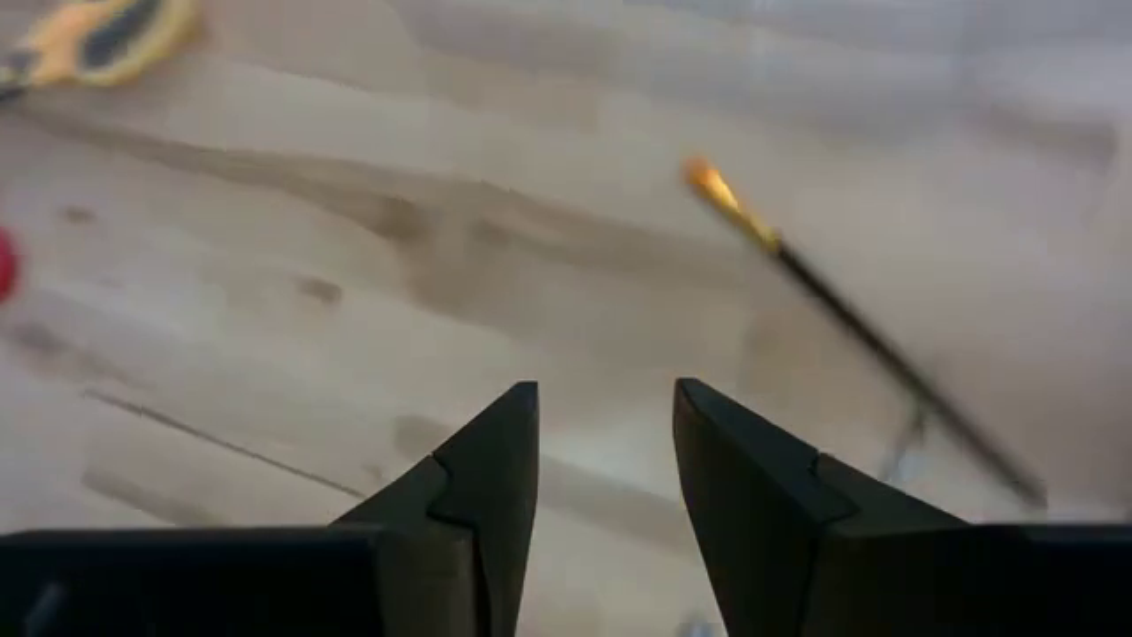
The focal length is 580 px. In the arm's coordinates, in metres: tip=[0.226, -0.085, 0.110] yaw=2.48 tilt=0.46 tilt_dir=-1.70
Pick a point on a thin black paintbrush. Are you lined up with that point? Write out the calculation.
Thin black paintbrush: pixel (701, 174)
Where the gripper would land: (667, 374)
Offset right in the picture ≈ 0.013 m
Offset up in the picture ≈ 0.079 m
Picture right, in the arm's axes = (cos(yaw), sin(yaw)) = (cos(2.48), sin(2.48)) = (-0.789, 0.614)
Picture up, in the arm's axes = (-sin(yaw), cos(yaw)) = (-0.614, -0.789)
Move = offset right * picture right + offset up * picture up = 0.013 * (-0.789, 0.614) + 0.079 * (-0.614, -0.789) = (-0.059, -0.054) m
Goal = tip + move = (0.226, -0.085) + (-0.059, -0.054) = (0.167, -0.139) m
Distance to move = sqrt((-0.059)^2 + (-0.054)^2) = 0.080 m
Lined up (within 0.02 m)? 0.080 >= 0.02, so no
